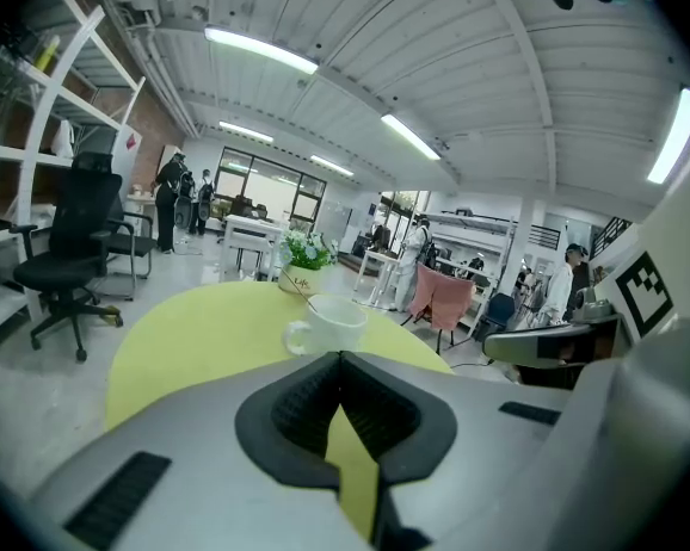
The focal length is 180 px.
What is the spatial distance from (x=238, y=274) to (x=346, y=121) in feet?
11.02

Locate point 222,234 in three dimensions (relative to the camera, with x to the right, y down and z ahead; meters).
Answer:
(-3.525, -1.159, 4.512)

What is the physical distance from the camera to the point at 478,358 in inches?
84.50

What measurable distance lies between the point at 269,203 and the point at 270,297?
16.895 ft

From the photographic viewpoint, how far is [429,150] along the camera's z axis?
2.37m

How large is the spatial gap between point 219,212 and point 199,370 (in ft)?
18.91

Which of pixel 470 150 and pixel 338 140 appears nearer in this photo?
pixel 470 150

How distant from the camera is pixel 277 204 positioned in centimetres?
478.6

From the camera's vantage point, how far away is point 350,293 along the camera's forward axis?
3.20 m

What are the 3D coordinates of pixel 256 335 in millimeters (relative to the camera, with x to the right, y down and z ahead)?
(-154, 107, 290)

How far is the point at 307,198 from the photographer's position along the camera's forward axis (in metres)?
4.87

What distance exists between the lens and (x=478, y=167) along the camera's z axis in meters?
2.85

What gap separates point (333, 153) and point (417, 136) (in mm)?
2455

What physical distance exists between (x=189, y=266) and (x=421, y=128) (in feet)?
14.05

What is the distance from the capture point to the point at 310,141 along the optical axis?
11.610 feet

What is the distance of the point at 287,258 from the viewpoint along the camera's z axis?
47.6 centimetres

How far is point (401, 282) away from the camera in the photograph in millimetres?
2760

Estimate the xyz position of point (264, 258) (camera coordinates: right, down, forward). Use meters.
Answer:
(-1.200, -0.251, 2.542)

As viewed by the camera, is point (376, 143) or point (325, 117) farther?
point (376, 143)

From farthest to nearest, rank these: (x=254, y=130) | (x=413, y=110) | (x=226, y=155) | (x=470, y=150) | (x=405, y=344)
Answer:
(x=226, y=155) → (x=254, y=130) → (x=470, y=150) → (x=413, y=110) → (x=405, y=344)

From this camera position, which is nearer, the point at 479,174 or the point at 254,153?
the point at 479,174

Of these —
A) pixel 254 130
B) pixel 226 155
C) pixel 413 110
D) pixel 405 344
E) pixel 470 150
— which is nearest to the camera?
pixel 405 344

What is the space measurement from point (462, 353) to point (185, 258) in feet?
14.40
